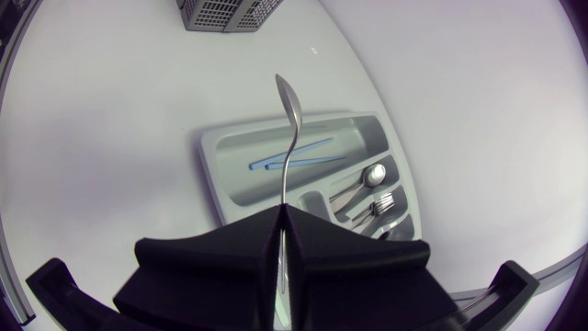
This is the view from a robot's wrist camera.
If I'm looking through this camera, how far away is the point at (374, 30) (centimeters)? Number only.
56.8

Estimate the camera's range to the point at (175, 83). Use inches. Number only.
8.8

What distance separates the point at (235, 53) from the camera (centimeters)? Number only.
29.9

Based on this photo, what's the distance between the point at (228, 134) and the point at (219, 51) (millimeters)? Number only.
162

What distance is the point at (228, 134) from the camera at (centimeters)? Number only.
20.7

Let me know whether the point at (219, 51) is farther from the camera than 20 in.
Nope

